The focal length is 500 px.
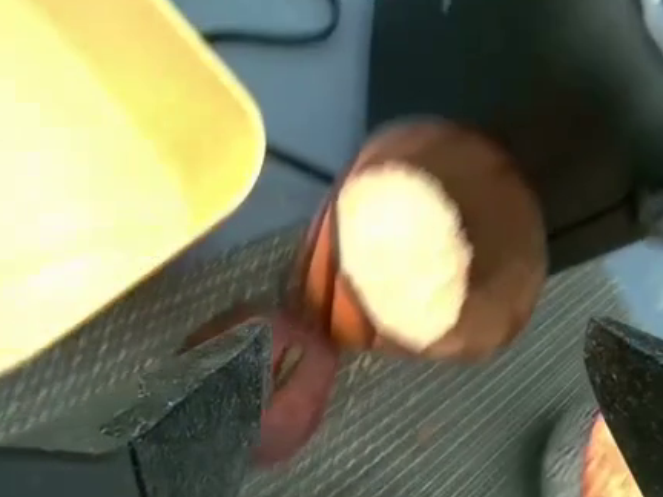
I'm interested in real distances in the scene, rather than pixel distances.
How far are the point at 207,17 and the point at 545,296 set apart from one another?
290 mm

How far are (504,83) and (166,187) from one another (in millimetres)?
171

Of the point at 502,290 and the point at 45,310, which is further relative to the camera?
the point at 45,310

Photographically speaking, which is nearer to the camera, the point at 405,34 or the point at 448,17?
the point at 448,17

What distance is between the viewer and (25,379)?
0.219 meters

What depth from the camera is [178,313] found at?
0.818ft

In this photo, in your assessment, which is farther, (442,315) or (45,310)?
(45,310)

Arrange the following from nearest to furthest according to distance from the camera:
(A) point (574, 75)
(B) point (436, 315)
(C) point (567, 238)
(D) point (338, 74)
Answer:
(A) point (574, 75) < (B) point (436, 315) < (C) point (567, 238) < (D) point (338, 74)

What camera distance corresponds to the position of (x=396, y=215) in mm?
199

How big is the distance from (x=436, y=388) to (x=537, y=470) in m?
0.093

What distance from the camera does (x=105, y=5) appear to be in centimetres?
23.2

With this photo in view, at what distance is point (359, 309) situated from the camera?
0.549 feet

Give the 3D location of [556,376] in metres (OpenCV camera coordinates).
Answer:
(0.159, 0.091, 0.333)

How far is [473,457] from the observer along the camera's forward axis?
0.290 m

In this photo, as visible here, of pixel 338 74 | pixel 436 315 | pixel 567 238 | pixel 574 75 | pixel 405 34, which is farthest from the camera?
pixel 338 74

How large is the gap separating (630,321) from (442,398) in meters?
0.200

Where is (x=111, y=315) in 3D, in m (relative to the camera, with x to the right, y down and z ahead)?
(-0.099, 0.031, 0.238)

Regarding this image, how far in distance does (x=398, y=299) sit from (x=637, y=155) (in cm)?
10.5

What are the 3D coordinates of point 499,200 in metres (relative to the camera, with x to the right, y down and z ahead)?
(0.070, -0.020, 0.201)

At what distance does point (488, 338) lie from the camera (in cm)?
18.7

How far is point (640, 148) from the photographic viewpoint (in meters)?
0.172

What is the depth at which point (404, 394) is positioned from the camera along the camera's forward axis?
0.933ft

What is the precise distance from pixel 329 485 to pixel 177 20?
22.7 cm
